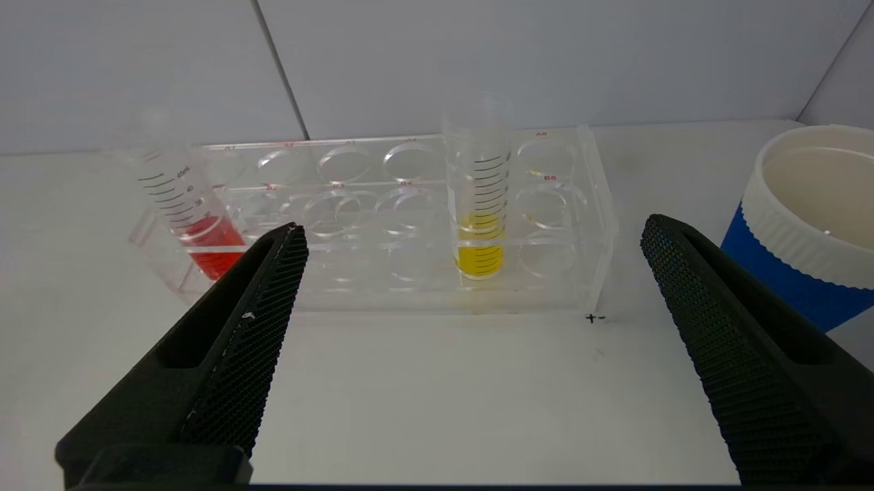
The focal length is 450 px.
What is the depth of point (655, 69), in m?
0.322
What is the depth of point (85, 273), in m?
0.304
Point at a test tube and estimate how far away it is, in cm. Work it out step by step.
Position in the image: (481, 227)
Endpoints: (447, 186), (507, 186)
Size in the image = 507 - 447 = 60 px
Actual size ≈ 2.7 cm
Distance = focal length · actual size / size in the image = 450 · 2.7 / 60 = 20.2 cm
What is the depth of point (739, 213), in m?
0.205
